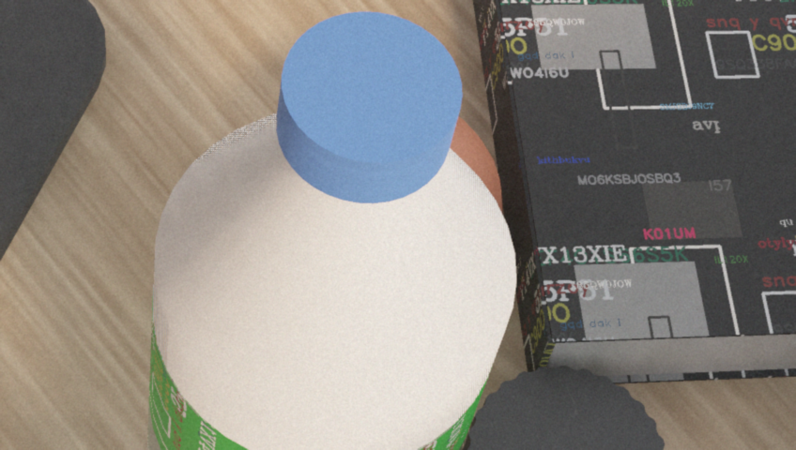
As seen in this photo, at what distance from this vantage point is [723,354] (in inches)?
20.70

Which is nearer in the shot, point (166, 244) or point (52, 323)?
point (166, 244)

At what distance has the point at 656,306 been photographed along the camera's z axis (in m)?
0.512

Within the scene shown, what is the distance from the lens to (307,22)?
57.7cm

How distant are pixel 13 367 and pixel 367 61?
0.212 m

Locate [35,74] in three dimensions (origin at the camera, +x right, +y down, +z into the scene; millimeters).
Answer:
(-99, -41, 544)

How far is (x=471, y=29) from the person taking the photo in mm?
582

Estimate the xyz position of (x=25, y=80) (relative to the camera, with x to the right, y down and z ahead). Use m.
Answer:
(-0.101, -0.039, 0.543)

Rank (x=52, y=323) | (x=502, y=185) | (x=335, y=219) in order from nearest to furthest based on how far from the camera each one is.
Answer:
1. (x=335, y=219)
2. (x=52, y=323)
3. (x=502, y=185)

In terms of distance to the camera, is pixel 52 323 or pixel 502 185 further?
pixel 502 185

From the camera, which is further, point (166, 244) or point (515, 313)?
point (515, 313)

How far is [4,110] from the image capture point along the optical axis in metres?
0.537

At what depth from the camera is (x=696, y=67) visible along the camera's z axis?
1.810ft

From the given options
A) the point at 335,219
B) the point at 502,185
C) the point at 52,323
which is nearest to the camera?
the point at 335,219

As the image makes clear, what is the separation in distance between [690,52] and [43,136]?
0.587ft

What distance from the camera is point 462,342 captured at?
0.366 m

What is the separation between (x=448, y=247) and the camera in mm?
355

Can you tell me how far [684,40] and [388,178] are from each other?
0.247 metres

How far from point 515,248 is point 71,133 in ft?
0.410

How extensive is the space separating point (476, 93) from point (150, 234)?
104 mm

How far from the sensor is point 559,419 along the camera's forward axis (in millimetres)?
507

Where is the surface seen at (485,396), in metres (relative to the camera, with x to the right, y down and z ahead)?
(0.023, 0.045, 0.524)

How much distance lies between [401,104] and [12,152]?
0.748 ft
